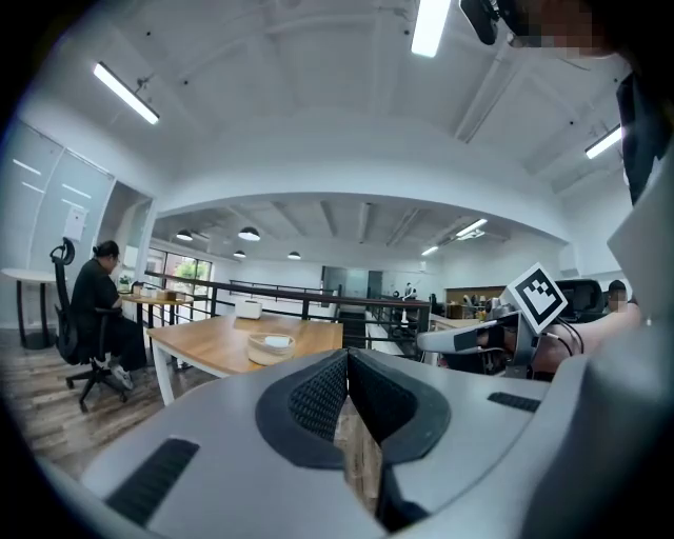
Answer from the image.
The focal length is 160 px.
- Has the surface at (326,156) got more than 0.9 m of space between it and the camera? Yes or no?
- yes
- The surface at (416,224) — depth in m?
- roughly 5.18 m
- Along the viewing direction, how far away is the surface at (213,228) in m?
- roughly 5.40 m
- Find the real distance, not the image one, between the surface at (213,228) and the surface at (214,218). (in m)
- roughly 0.46 m
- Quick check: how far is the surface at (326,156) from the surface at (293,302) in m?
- roughly 6.25 m
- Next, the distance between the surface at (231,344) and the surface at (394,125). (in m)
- roughly 3.02 m
